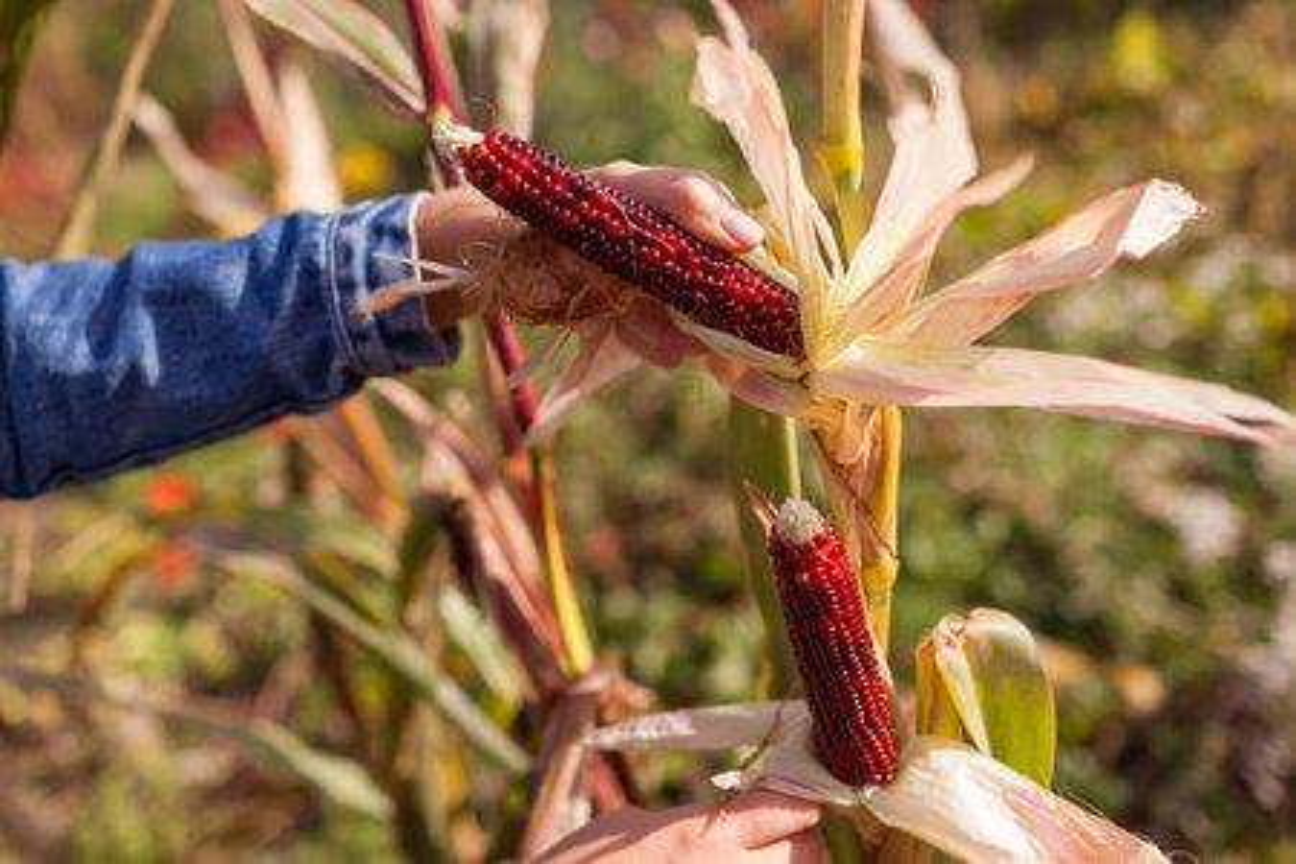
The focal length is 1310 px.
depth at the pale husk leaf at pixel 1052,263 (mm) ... 513
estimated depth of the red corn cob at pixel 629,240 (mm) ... 498
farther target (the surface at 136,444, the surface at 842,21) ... surface at 136,444
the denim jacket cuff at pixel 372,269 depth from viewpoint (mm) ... 590
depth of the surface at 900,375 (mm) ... 509
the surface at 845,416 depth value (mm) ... 532
